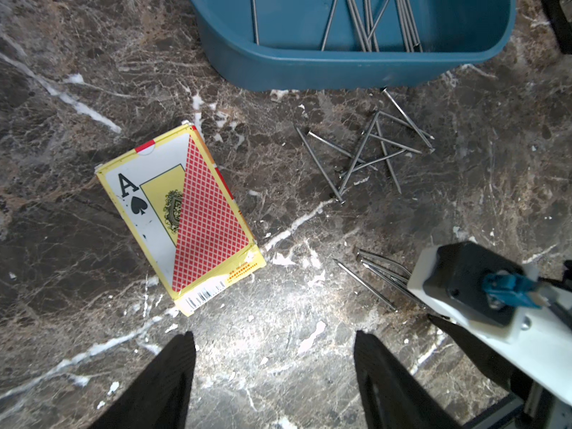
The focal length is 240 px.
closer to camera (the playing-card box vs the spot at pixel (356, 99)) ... the playing-card box
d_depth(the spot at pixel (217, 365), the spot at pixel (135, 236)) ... 33 mm
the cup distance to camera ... not in the image
